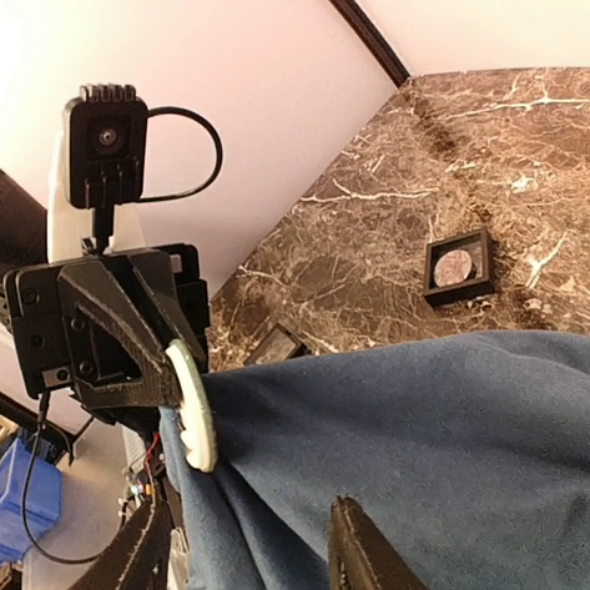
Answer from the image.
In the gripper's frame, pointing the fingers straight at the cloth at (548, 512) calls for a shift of 14.4 centimeters to the right and 7.1 centimeters down.
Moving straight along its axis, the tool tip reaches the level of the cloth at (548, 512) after 3.3 centimeters.
